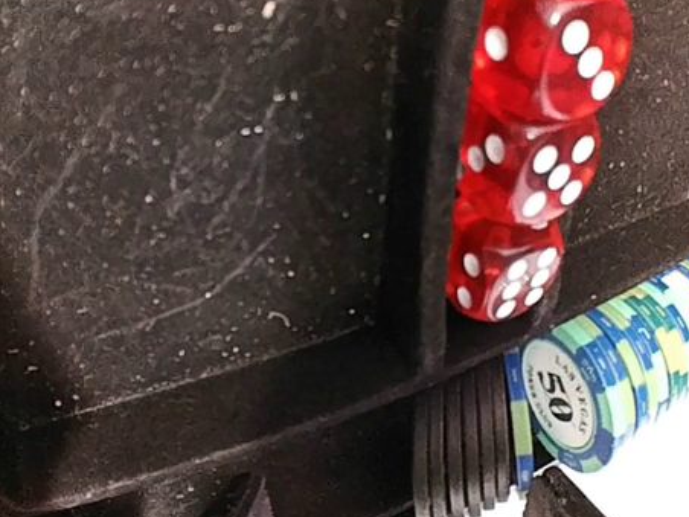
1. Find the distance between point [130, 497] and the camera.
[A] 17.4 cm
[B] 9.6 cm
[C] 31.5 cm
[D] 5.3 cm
[B] 9.6 cm
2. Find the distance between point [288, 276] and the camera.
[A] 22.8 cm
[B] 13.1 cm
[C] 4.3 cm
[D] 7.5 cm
[D] 7.5 cm
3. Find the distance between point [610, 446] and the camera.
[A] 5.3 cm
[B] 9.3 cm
[B] 9.3 cm
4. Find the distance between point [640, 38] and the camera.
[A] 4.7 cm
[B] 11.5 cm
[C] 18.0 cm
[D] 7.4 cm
[D] 7.4 cm
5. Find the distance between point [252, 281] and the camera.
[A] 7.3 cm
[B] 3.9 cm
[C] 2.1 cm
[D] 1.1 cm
[A] 7.3 cm
